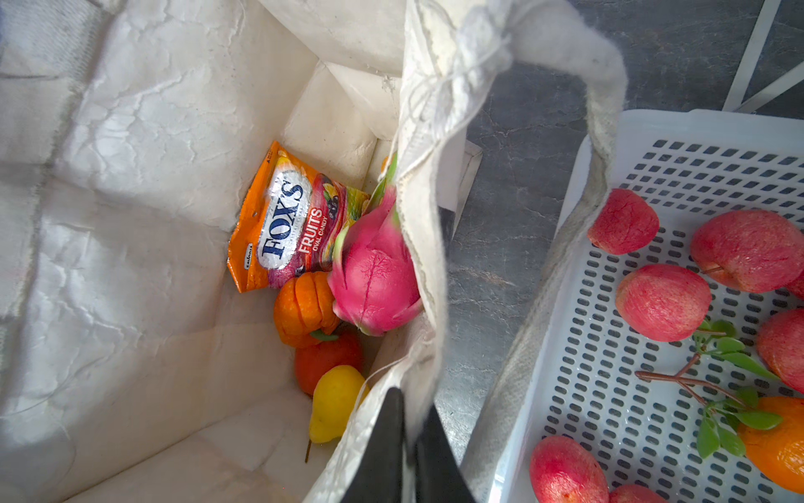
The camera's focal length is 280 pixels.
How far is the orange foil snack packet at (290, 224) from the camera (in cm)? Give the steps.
Real span: about 12.0 cm
Opposite edges: (254, 289), (320, 173)
Span in the image = sqrt((320 - 254)^2 + (289 - 173)^2) = 133 px
Distance = focal length * real span / span in the image = 280 * 12.0 / 133 = 25.3 cm
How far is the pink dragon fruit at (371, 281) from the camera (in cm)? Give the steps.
Real span: about 9.0 cm
Opposite edges: (357, 220), (384, 332)
Span in the image = sqrt((384 - 357)^2 + (332 - 220)^2) = 115 px
Distance = focal length * real span / span in the image = 280 * 9.0 / 115 = 21.9 cm
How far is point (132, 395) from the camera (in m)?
0.20
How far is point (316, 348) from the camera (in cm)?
29.3
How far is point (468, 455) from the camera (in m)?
0.12
